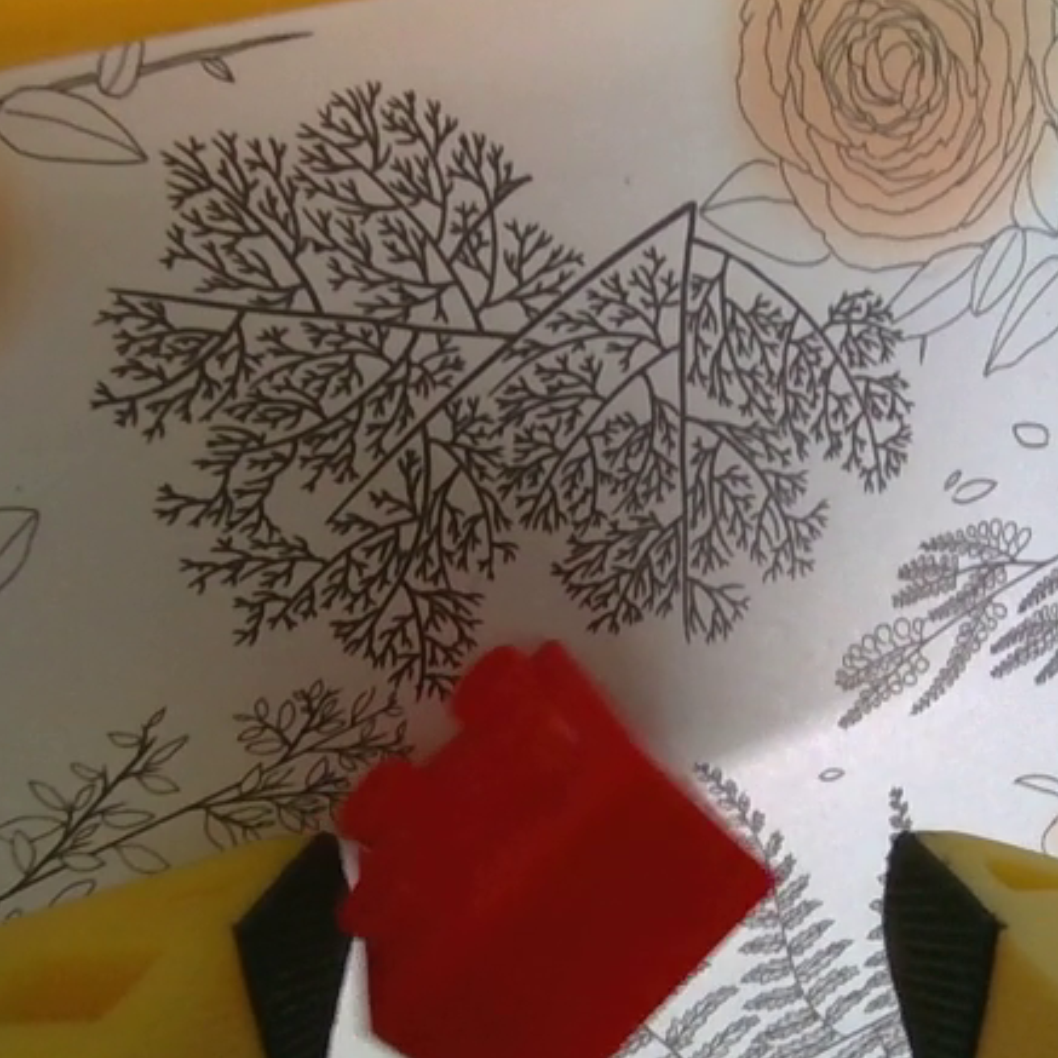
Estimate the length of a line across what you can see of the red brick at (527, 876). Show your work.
Actual size ≈ 3.4 cm
Edge pixels: (375, 1033), (646, 754)
Size in the image = sqrt((646 - 375)^2 + (1033 - 754)^2) = 389 px
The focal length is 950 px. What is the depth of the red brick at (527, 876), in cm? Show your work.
Distance from the camera = focal length * actual size / size in the image = 950 * 3.4 / 389 = 8.3 cm
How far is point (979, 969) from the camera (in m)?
0.07
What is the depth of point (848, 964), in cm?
12.5
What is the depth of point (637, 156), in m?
0.10
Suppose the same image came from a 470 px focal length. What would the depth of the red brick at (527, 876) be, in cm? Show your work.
Distance from the camera = focal length * actual size / size in the image = 470 * 3.4 / 389 = 4.1 cm
